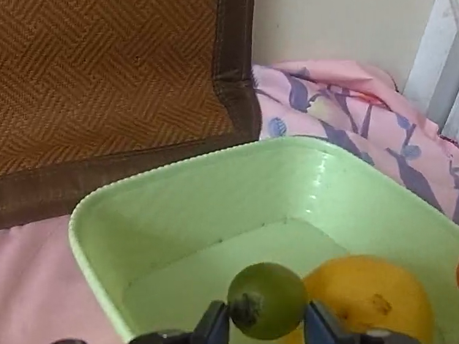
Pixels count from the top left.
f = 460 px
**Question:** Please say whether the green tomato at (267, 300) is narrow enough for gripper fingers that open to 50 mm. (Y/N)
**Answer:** Y

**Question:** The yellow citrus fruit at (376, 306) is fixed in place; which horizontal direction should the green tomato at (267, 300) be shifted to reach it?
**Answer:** Right

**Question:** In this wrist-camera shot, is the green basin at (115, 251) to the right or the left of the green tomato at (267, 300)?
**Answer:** Left

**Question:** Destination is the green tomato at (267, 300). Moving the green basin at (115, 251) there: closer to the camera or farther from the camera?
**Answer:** Closer

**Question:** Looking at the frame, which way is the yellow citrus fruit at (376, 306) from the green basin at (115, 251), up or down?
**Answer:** Down

